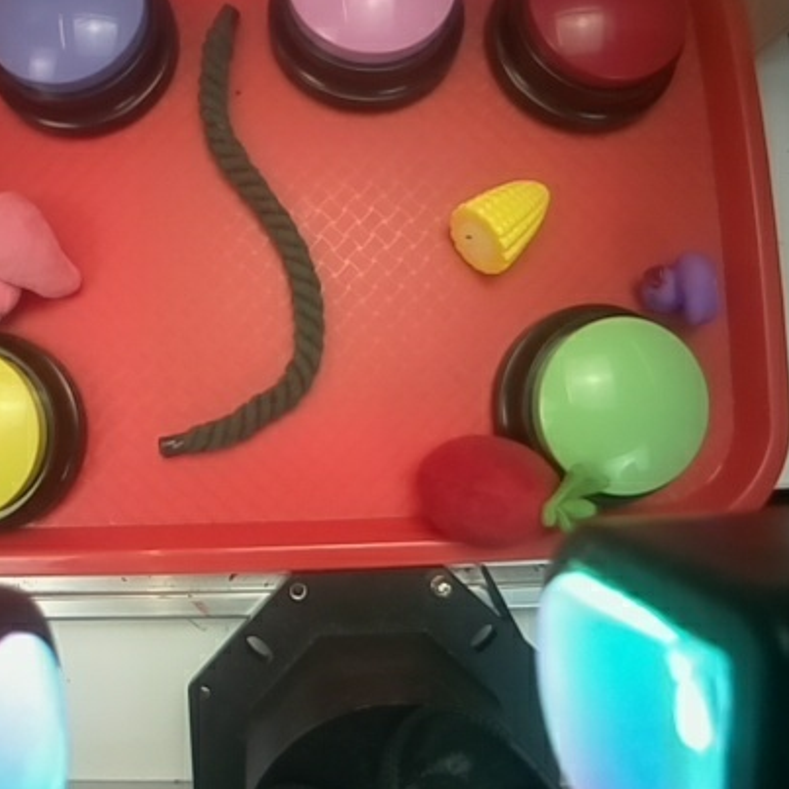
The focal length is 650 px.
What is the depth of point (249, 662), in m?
0.268
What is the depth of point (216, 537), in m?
0.278
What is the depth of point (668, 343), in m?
0.253
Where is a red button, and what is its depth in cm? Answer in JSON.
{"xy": [605, 10], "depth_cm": 25.3}
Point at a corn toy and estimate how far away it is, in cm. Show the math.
Pixel: (498, 224)
Opposite edges: (462, 258), (538, 182)
Apparent size = √((538 - 462)² + (258 - 182)²) = 107 px
Physical size ≈ 4.4 cm
Depth = focal length × physical size / apparent size = 650 × 4.4 / 107 = 26.7 cm
